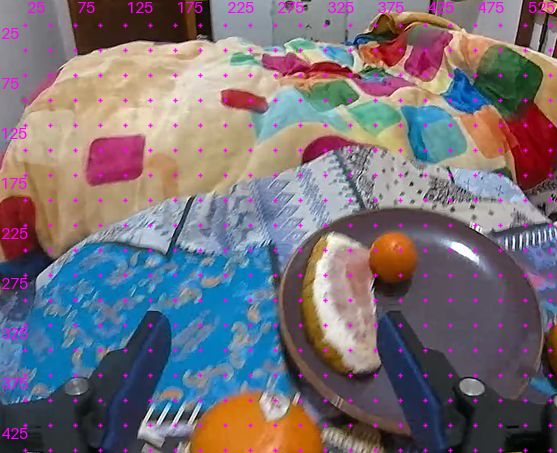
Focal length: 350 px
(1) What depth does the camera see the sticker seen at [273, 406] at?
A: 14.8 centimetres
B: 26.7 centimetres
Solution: A
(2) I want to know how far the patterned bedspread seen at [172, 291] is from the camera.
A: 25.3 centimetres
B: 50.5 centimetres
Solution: A
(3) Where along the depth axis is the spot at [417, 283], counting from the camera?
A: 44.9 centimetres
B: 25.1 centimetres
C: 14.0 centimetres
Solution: B
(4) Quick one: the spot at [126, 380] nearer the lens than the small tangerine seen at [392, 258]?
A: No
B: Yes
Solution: B
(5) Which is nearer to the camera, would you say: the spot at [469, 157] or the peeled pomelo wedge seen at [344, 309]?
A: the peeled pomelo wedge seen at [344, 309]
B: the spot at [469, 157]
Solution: A
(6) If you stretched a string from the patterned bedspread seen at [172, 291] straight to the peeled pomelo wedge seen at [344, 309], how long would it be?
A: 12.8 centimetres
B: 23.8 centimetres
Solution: A
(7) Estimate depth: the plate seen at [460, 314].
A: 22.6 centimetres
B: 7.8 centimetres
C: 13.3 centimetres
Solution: A
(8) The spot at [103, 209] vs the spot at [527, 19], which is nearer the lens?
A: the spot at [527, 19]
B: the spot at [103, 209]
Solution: B
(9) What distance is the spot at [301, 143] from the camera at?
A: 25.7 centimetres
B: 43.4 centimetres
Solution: B
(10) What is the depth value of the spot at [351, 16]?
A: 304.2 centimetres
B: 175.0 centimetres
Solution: B
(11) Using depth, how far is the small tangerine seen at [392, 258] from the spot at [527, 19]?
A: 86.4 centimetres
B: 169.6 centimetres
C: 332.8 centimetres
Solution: B
